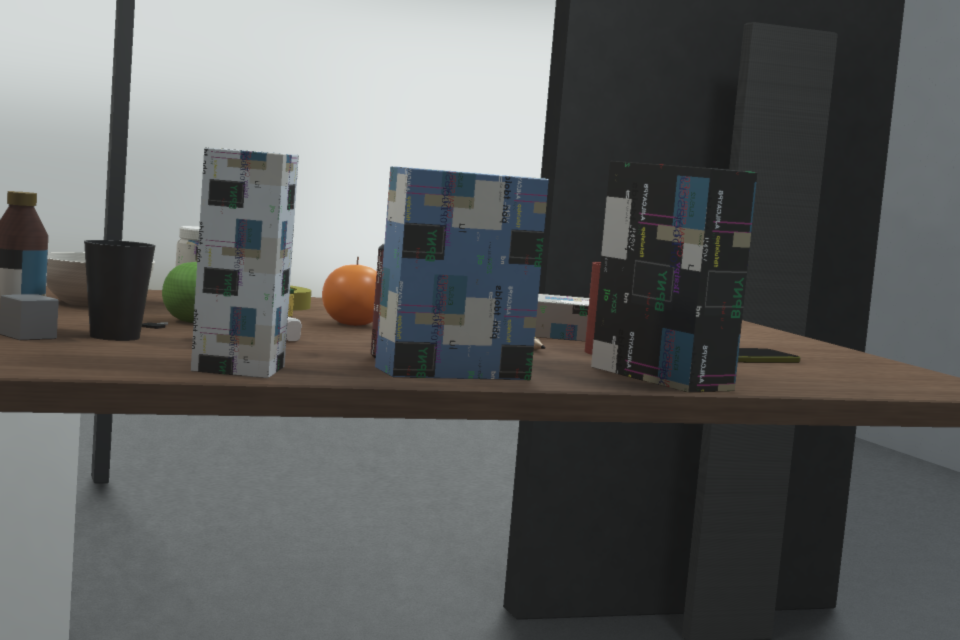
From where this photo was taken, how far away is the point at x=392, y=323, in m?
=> 1.41 meters
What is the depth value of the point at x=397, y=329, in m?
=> 1.40 meters
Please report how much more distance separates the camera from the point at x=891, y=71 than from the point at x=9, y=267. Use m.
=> 1.81 meters
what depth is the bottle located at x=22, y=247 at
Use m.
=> 1.48 meters
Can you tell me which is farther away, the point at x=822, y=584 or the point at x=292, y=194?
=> The point at x=822, y=584
